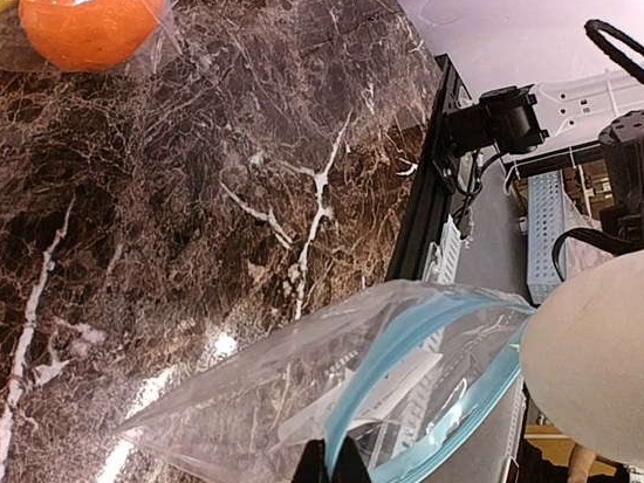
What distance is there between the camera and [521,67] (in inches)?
25.05

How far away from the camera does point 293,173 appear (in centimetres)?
30.3

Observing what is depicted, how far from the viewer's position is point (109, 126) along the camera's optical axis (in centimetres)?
19.7

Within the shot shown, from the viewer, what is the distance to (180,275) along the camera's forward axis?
0.718 feet

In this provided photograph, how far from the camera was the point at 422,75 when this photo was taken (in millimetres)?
542

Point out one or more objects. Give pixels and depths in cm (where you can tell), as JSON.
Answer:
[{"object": "orange ball", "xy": [84, 6], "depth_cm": 13.2}, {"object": "radish", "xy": [623, 357]}]

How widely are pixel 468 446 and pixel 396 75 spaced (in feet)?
1.616

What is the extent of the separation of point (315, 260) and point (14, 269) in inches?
8.21

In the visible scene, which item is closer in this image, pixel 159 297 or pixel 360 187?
pixel 159 297

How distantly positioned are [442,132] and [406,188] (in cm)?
14.6

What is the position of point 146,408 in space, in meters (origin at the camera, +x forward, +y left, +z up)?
(0.187, 0.093, -0.089)

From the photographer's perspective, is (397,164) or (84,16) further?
(397,164)

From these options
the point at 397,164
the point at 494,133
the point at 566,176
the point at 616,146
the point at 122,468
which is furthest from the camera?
the point at 566,176

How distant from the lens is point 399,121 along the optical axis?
17.86 inches

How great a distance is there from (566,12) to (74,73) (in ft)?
2.343

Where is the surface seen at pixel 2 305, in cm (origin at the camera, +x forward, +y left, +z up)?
(14.2, 14.6, -2.9)

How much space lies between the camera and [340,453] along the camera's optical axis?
0.266ft

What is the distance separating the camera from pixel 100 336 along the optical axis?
6.94 inches
